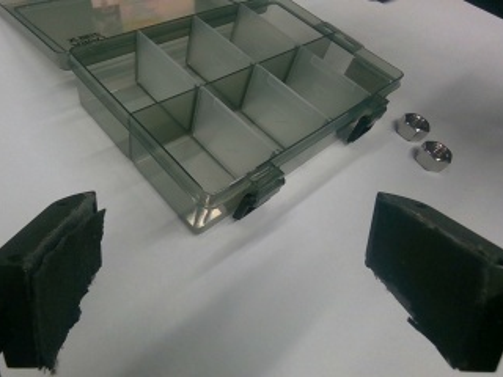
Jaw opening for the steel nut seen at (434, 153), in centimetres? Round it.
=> 2
